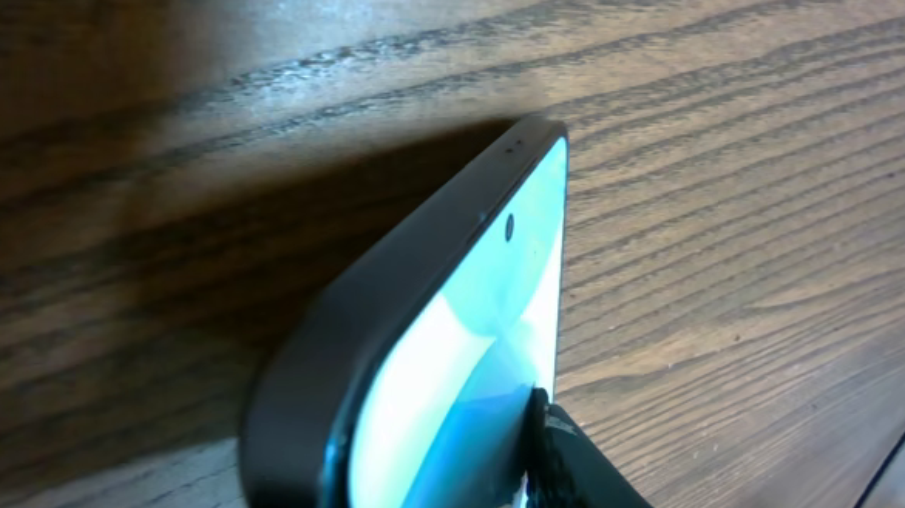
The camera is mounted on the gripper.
Is the phone at (411, 365) left or right of the gripper, and by how much?
left 0.5 cm
To point directly at the phone at (411, 365), which way does the arm need to shift in the wrist camera view, upward or downward?
1. down 2. up
2.
